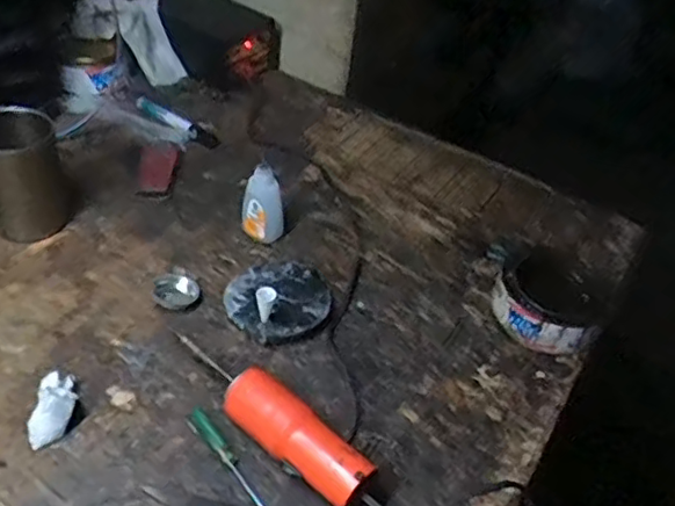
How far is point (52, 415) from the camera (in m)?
0.519
